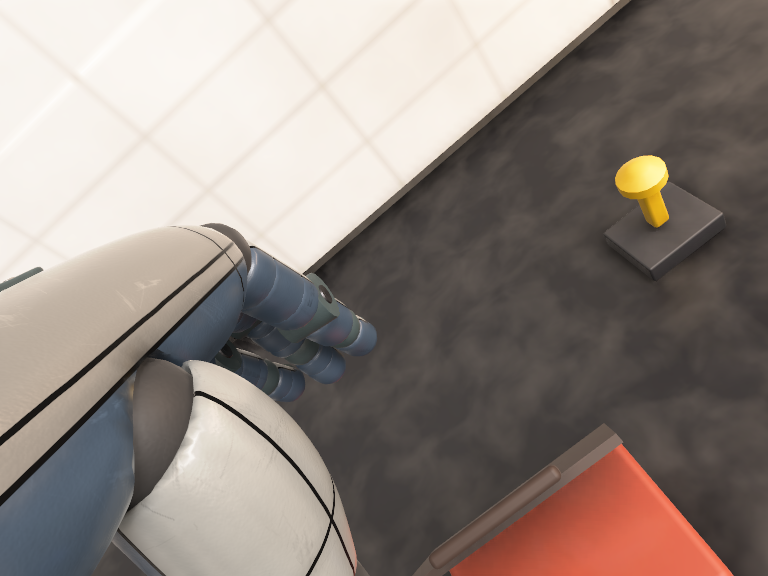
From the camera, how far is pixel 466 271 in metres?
0.583

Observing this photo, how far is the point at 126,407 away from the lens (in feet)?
0.237

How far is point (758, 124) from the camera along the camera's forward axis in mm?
483

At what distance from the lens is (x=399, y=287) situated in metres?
0.627

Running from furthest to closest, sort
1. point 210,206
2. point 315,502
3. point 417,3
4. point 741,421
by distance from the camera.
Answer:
point 210,206
point 417,3
point 741,421
point 315,502

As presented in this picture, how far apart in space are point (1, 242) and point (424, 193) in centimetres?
45.6

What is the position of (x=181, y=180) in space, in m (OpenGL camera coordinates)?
(-0.212, 0.113, -0.592)

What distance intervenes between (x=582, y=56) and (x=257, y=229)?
43.1cm

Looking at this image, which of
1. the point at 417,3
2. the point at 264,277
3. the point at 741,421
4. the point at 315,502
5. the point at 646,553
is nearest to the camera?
the point at 315,502

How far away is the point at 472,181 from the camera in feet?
2.148

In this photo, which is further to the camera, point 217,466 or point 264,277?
point 264,277

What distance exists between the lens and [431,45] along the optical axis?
1.977 feet

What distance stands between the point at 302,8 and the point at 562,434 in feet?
1.467

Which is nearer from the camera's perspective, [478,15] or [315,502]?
[315,502]

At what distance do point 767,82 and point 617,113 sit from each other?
5.06 inches

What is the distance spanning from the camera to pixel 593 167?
562mm

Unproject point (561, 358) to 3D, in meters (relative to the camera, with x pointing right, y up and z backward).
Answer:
(0.147, -0.058, -0.469)

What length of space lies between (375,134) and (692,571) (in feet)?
1.641

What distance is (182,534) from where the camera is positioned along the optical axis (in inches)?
2.98

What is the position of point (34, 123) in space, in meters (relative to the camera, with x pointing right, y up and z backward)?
(-0.318, 0.150, -0.516)

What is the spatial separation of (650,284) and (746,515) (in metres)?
0.183

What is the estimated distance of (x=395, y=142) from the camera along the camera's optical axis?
653 millimetres
